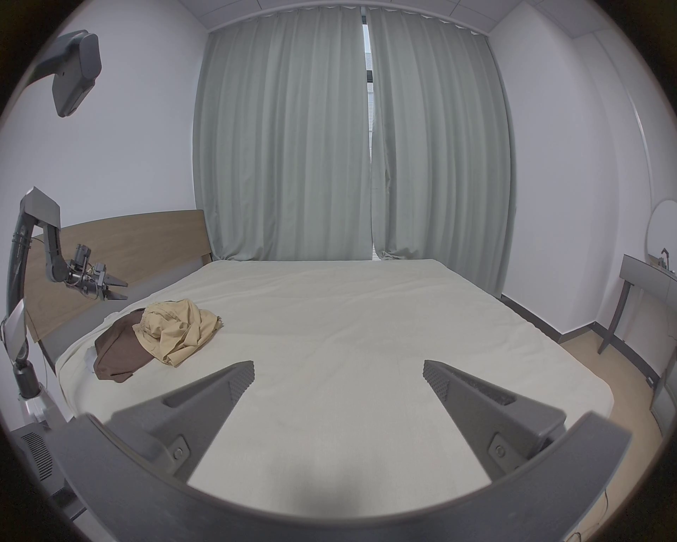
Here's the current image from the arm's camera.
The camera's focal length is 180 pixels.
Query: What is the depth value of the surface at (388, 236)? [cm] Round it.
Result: 144 centimeters
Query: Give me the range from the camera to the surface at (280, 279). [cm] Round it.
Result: 105 centimeters
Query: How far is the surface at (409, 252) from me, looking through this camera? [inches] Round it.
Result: 56 inches
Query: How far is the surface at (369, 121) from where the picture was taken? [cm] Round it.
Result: 113 centimeters
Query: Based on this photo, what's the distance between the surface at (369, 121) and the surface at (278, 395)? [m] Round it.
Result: 1.65 meters
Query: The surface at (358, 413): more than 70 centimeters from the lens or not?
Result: no
